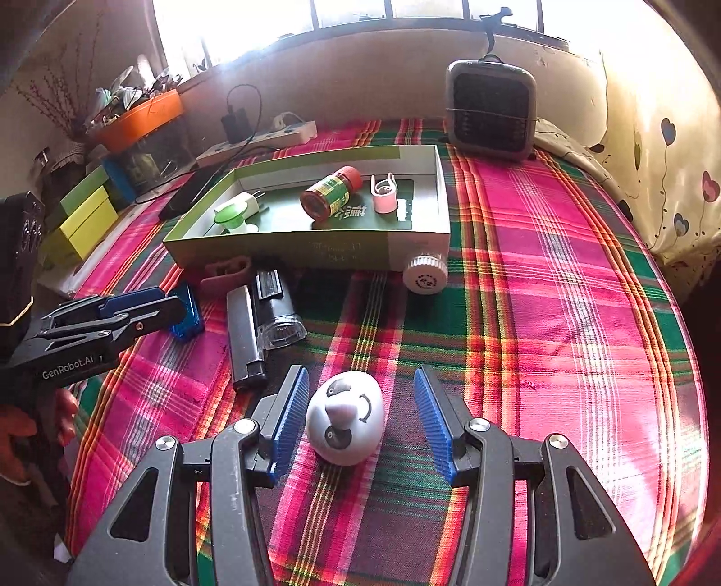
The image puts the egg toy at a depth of 0.106 m.
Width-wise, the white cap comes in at 0.026 m.
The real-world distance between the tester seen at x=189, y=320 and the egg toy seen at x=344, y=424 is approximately 0.139 m.
